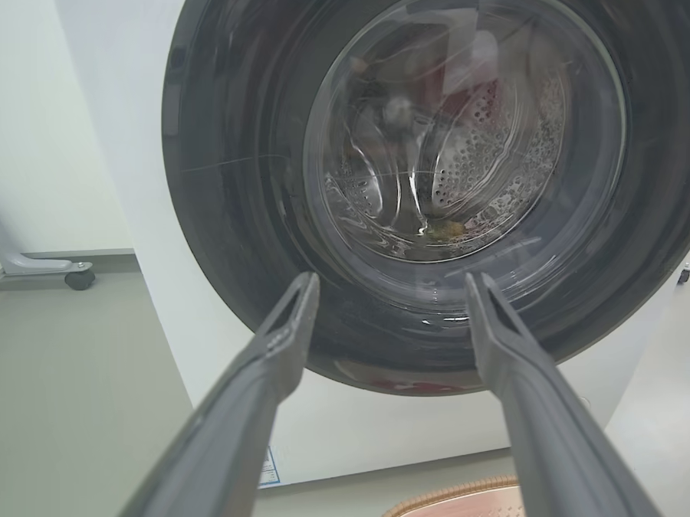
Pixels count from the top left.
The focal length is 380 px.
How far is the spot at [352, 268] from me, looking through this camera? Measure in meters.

0.395

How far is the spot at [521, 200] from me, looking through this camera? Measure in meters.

0.399

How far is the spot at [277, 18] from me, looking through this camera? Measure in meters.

0.266

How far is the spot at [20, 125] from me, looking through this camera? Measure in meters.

0.827

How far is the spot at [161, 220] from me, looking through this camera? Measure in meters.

0.372

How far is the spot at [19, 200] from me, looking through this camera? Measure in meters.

0.915

